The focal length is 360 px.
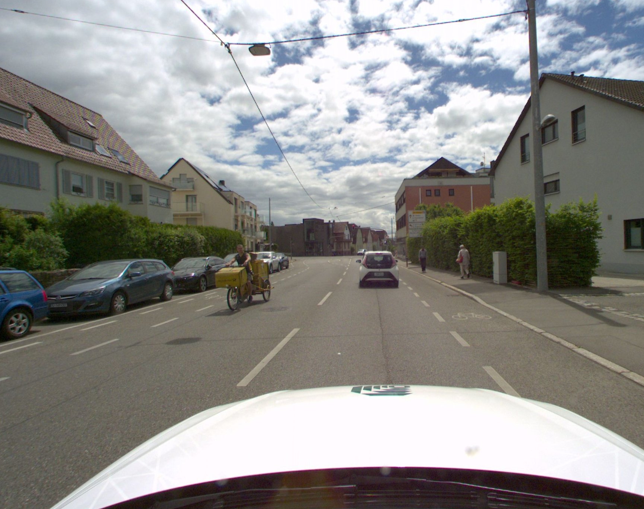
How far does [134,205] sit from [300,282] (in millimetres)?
19628

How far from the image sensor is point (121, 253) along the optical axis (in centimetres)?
1746

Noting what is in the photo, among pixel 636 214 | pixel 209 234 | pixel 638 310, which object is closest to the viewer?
pixel 638 310

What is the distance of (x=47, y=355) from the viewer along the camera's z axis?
6.63 m

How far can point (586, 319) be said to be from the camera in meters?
6.51

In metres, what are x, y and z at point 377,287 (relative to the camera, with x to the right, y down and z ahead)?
(2.31, 1.30, 14.36)

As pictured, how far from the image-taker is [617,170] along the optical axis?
46.2 ft

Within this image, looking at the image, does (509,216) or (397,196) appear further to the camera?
(397,196)

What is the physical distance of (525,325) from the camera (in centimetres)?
657

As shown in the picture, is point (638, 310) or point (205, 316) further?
point (205, 316)

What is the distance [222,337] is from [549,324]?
612 centimetres

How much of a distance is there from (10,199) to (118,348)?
2087 cm

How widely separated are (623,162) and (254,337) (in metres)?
16.7

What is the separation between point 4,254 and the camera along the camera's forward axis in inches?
555

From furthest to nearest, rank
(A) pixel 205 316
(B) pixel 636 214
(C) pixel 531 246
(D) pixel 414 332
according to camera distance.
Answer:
(B) pixel 636 214, (C) pixel 531 246, (A) pixel 205 316, (D) pixel 414 332

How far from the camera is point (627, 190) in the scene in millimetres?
13526

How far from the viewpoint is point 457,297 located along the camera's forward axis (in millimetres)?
10834

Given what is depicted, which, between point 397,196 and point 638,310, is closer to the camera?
point 638,310

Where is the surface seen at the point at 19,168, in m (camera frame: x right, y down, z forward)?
(-16.37, -4.70, 22.72)

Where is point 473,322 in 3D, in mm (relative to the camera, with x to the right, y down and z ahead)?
(3159, 1404, 7096)

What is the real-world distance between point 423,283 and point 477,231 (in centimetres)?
377

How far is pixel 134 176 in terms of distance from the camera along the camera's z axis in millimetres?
30964

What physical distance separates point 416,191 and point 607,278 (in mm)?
34427
